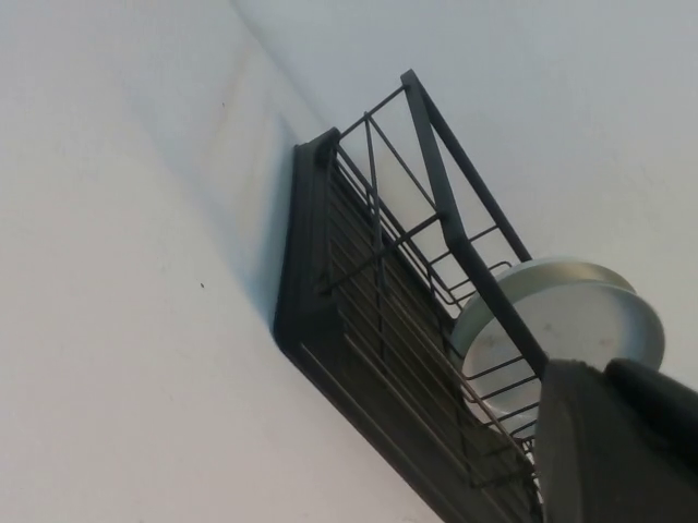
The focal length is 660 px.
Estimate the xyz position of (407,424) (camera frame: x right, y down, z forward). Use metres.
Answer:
(0.037, 0.103, 0.436)

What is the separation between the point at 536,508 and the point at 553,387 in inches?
18.15

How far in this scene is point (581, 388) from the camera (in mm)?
102

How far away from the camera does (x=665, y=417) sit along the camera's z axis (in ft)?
0.304

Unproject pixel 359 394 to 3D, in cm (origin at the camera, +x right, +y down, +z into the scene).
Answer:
(0.5, 8.1, 42.3)

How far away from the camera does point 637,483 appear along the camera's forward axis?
0.252 feet

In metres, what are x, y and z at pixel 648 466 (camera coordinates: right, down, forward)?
(0.036, 0.024, 0.081)

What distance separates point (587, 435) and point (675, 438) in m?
0.012

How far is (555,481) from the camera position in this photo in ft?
0.342

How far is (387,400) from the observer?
0.431 metres

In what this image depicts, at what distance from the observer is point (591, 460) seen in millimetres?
82

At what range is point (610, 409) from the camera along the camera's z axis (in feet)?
0.311

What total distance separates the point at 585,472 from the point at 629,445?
0.010 meters

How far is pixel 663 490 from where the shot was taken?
0.075 metres

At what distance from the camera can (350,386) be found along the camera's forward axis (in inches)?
16.57

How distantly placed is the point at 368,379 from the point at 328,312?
0.053 meters
